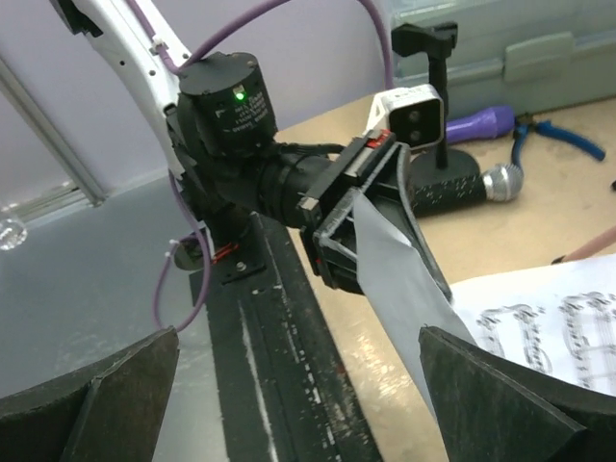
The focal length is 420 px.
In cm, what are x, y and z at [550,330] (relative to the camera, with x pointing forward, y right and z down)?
(22.3, 13.0, 5.4)

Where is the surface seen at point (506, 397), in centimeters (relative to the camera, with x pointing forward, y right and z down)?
(8.6, 4.1, 3.5)

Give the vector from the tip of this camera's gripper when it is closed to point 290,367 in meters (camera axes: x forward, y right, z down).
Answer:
(0.344, -0.018, 0.123)

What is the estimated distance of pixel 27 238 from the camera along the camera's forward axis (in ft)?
2.742

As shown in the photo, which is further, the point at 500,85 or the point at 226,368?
the point at 500,85

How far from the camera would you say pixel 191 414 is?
0.475 m

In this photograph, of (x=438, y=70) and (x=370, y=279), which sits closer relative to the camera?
(x=370, y=279)

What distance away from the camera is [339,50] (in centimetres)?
82.5

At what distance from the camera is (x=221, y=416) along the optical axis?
46.3cm

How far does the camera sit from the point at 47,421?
2.73 inches

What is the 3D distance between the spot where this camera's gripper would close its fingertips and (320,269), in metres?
0.143

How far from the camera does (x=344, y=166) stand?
0.279 m

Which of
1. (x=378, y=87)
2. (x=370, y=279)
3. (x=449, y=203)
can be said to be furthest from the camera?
(x=378, y=87)

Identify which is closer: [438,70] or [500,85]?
[438,70]

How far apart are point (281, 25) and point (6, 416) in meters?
0.812

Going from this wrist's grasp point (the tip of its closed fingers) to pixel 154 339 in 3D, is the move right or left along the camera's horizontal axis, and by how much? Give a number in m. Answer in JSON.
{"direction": "left", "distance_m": 0.043}

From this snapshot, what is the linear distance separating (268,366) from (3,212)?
2.393 ft

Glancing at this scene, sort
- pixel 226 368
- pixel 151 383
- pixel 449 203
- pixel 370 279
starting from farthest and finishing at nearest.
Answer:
pixel 449 203, pixel 226 368, pixel 370 279, pixel 151 383

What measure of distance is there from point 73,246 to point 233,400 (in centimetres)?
49.1

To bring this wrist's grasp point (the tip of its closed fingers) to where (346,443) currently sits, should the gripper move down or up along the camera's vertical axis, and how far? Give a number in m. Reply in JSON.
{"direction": "down", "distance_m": 0.177}

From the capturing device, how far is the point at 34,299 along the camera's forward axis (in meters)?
0.694

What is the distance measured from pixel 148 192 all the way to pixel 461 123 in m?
0.598

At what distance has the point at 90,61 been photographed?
2.333 feet

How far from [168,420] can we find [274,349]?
0.145 meters

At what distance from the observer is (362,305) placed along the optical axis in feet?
1.732

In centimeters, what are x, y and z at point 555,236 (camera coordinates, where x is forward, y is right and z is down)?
(52.4, 31.2, 0.7)

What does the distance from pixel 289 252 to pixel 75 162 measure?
473 mm
